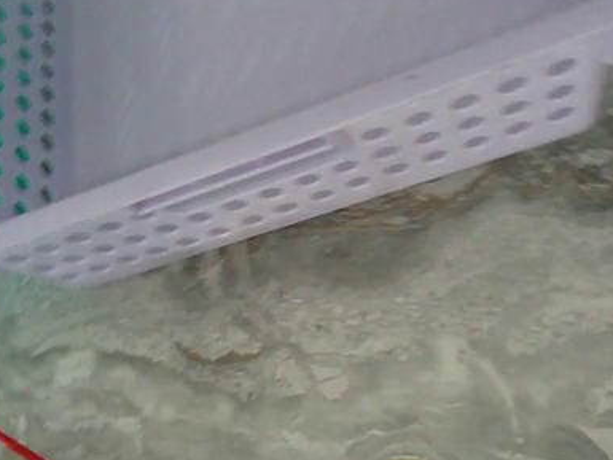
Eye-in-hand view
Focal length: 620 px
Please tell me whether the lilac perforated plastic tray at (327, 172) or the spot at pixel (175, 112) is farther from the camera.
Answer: My answer is the spot at pixel (175, 112).
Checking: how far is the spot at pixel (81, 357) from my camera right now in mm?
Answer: Maybe 283 mm.
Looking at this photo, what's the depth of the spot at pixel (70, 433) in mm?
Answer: Looks like 270 mm.
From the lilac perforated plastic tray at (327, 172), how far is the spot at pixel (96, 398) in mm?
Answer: Roughly 148 mm in a straight line.
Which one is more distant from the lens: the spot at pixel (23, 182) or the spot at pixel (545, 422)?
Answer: Probably the spot at pixel (23, 182).
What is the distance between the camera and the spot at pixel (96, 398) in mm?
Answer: That's 272 mm.
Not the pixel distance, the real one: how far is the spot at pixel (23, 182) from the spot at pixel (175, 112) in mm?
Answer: 78 mm or so.
